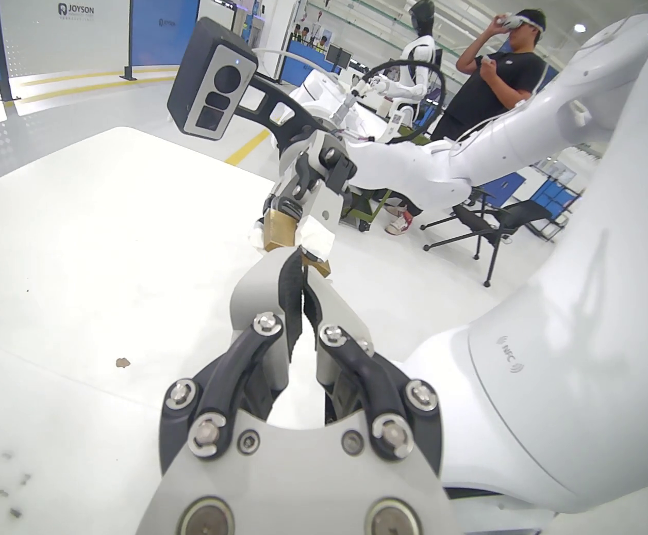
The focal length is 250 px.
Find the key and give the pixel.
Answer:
(316, 263)

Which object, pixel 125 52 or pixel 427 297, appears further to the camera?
pixel 125 52

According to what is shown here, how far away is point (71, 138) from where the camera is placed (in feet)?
4.768

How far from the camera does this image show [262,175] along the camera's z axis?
211.6 cm

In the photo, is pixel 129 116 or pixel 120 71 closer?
pixel 129 116

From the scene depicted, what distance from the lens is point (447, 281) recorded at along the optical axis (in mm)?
2103

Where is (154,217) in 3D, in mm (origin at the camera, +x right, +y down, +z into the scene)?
(-300, -89, 413)

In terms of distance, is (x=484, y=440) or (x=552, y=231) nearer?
(x=484, y=440)

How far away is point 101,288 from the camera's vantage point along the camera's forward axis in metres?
0.289

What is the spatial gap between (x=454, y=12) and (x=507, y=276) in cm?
470.8

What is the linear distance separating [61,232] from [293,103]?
378 millimetres

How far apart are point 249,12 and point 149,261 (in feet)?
18.527

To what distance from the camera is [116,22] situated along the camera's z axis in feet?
6.544

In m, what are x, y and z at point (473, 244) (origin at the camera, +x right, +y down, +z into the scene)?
(1.822, -0.277, 3.073)

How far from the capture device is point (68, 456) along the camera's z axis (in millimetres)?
173

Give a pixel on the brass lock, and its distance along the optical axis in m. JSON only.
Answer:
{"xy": [281, 228], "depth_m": 0.142}

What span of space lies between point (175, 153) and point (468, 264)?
2.738 meters

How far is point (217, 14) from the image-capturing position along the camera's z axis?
3.328m

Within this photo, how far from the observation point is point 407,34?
14.833ft
